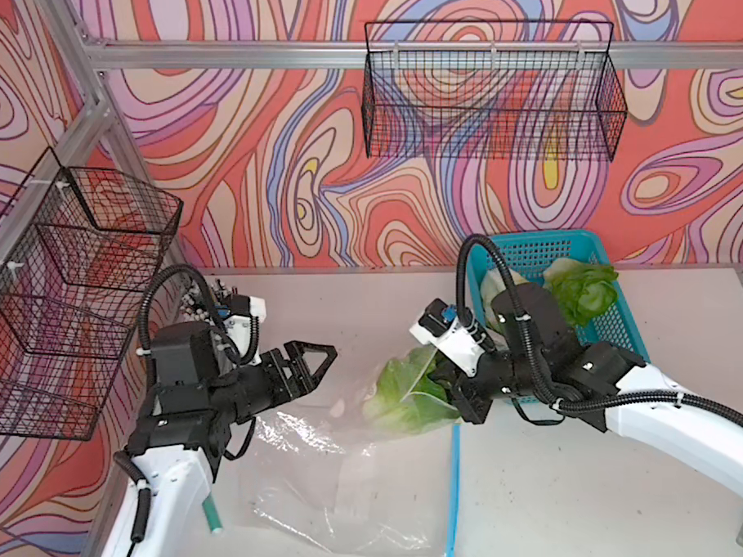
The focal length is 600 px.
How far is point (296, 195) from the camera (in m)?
1.138
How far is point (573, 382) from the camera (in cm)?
58.8
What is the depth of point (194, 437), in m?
0.568
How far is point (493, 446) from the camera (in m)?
0.971
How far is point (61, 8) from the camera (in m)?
0.836
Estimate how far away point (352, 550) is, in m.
0.853
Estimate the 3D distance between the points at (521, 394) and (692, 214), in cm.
69.9
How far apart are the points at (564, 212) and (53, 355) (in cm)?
87.5
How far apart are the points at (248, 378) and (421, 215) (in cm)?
57.2
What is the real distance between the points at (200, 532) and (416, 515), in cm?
32.9
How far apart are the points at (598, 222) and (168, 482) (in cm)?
92.1
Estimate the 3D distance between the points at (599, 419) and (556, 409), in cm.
4.3
